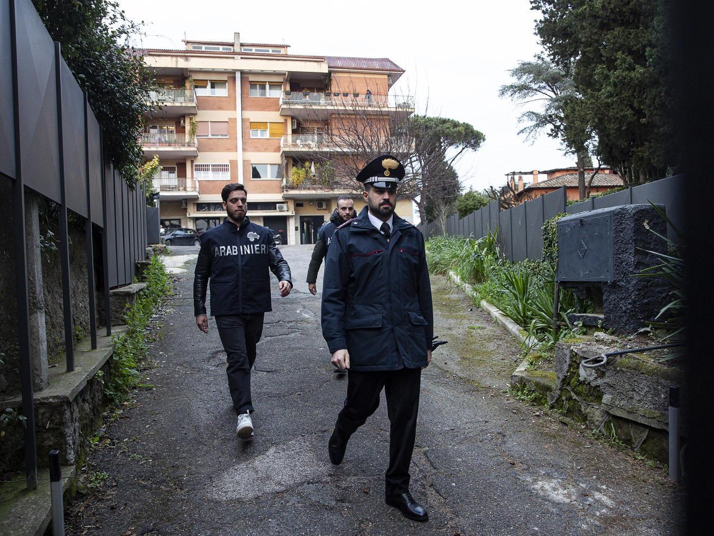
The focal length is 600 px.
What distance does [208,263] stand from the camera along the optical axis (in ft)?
17.5

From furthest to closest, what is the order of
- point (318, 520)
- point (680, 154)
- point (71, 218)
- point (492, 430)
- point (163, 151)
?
point (163, 151)
point (71, 218)
point (492, 430)
point (318, 520)
point (680, 154)

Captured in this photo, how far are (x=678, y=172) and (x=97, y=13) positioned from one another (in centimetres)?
772

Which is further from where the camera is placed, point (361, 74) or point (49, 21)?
point (361, 74)

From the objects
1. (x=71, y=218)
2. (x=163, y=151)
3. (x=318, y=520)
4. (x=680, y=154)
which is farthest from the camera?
(x=163, y=151)

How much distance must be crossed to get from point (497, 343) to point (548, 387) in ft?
8.32

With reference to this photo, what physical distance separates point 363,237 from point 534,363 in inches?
133

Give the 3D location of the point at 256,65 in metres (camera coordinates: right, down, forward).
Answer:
(-6.66, -13.46, 40.11)

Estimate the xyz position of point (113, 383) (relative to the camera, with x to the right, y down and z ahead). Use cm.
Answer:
(-233, 111, 582)

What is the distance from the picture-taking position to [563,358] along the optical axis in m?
5.22

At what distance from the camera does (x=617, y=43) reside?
16794mm

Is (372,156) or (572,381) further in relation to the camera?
(372,156)

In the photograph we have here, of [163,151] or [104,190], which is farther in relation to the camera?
[163,151]

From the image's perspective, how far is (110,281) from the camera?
730cm

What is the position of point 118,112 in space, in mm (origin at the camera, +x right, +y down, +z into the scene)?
(-3079, -2007, 7852)

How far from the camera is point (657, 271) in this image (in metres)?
5.12

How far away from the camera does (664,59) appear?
1.15m

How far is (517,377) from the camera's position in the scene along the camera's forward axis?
597 centimetres

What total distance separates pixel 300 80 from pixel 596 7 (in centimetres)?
2781

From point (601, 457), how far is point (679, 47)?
389 centimetres

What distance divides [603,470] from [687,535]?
3.28m

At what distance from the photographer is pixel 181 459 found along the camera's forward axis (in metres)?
4.42

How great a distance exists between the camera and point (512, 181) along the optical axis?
16464 mm
